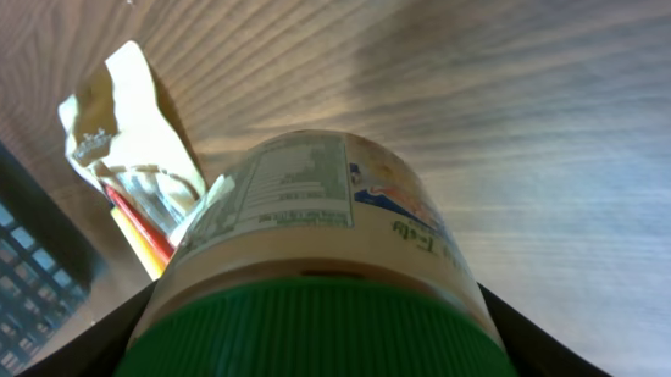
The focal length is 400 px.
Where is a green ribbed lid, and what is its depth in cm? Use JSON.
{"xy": [310, 326], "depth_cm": 5.2}
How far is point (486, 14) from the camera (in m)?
0.133
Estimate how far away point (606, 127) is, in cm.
13.4
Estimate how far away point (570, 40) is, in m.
0.125
